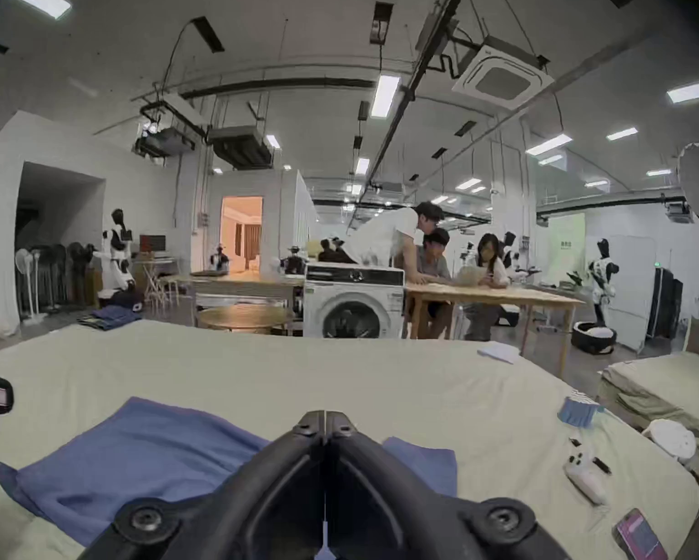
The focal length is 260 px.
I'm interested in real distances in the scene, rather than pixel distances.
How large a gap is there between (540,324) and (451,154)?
7.03m

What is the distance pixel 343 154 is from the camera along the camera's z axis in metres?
8.68

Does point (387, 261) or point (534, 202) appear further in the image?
point (534, 202)

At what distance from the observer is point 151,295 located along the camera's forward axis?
3.73 meters

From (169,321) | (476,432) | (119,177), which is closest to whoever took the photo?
(476,432)

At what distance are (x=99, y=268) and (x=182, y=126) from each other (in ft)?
12.13

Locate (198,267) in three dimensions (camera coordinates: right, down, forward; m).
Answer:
(-3.689, -0.375, 5.656)

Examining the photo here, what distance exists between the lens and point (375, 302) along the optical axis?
149.7 centimetres

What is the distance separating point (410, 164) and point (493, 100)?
6.59 metres

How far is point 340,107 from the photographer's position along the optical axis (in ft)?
20.65

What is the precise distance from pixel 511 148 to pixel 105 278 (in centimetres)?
961.5

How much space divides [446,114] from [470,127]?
1.08 metres

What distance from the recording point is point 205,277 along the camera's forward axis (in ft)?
5.14

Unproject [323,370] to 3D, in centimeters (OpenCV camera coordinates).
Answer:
(-7.3, 25.7, 70.1)

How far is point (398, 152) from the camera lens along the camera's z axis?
884.1 cm

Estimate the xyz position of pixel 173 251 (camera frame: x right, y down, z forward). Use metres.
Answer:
(-4.151, -0.757, 5.204)

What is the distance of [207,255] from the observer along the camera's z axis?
600.8 cm

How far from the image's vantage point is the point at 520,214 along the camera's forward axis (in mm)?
5634

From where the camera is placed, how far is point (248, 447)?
337 mm

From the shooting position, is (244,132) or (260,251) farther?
(260,251)

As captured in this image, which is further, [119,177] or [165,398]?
[119,177]

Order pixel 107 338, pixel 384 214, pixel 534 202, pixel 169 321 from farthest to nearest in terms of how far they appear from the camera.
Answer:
pixel 534 202, pixel 169 321, pixel 384 214, pixel 107 338

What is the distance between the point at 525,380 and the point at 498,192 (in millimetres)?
6784
